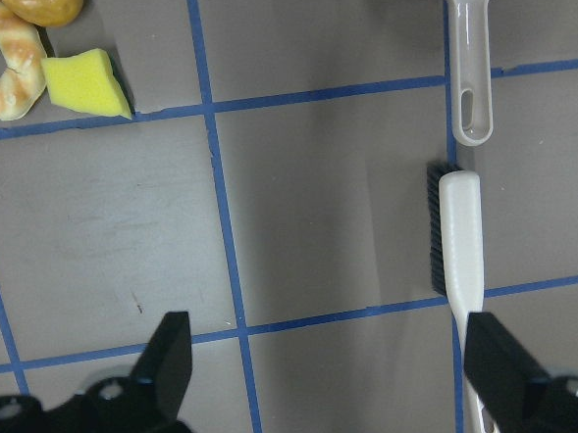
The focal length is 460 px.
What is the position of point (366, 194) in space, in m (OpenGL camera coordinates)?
(0.081, 0.023, -0.477)

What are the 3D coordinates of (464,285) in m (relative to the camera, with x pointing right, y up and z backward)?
(0.173, -0.068, -0.450)

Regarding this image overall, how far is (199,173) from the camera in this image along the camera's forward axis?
0.456 metres

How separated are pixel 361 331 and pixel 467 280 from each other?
0.434ft

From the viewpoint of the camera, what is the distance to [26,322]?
47.5cm

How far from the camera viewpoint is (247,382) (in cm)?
51.6

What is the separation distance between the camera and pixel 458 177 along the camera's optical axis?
1.396 ft

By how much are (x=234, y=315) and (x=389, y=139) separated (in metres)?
0.247

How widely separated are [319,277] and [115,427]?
16.25 inches

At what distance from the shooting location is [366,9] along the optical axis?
1.425 ft

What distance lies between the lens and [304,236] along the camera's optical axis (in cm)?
48.2

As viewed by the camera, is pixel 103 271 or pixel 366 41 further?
pixel 103 271

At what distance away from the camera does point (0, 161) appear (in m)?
0.435

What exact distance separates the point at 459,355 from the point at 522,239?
152 mm

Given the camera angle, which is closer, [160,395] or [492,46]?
[160,395]

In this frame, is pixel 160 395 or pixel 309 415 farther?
pixel 309 415

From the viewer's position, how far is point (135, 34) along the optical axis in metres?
0.421

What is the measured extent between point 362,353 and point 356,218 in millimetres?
158

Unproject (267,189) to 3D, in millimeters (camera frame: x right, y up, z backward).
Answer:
(-22, 27, -466)

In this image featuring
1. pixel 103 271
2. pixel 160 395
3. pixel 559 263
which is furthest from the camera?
pixel 559 263

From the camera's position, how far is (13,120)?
428mm

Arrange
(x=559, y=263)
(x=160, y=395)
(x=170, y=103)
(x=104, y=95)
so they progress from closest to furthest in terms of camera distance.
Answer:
(x=160, y=395)
(x=104, y=95)
(x=170, y=103)
(x=559, y=263)

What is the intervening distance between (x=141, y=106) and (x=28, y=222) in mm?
160
